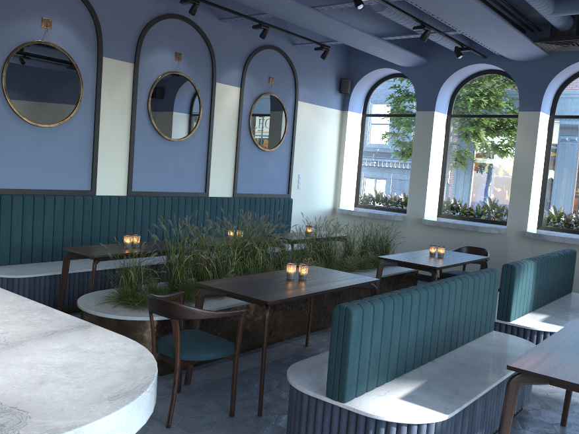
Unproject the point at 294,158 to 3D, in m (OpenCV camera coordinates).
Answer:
(0.08, -0.93, 9.30)

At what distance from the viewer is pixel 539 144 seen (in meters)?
8.29

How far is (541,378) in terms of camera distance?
2.74 meters

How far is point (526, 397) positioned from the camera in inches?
164

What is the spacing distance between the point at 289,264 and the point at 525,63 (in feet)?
18.3

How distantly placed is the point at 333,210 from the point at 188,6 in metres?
4.42

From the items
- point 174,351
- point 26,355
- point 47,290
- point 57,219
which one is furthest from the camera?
point 57,219

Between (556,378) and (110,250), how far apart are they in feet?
12.9

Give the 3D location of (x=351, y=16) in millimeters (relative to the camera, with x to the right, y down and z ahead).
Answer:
(914, -2939, 8557)

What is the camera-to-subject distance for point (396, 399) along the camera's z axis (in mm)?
3100

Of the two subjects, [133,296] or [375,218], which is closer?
[133,296]

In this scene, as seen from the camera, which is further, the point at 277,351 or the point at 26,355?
the point at 277,351

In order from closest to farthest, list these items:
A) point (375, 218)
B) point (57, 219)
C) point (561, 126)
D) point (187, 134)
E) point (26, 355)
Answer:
point (26, 355) < point (57, 219) < point (187, 134) < point (561, 126) < point (375, 218)

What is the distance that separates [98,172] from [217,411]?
3661 millimetres

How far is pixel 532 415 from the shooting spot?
4.19 meters

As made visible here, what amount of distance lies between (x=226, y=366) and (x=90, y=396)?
353 centimetres

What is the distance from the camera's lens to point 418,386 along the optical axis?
3.33 meters

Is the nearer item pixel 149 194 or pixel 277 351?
pixel 277 351

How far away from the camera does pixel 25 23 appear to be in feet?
18.9

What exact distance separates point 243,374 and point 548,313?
2.97 metres

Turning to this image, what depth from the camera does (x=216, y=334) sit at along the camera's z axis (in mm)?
4775

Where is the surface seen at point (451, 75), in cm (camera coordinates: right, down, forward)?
(248, -217, 897)

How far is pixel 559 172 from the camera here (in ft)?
27.8
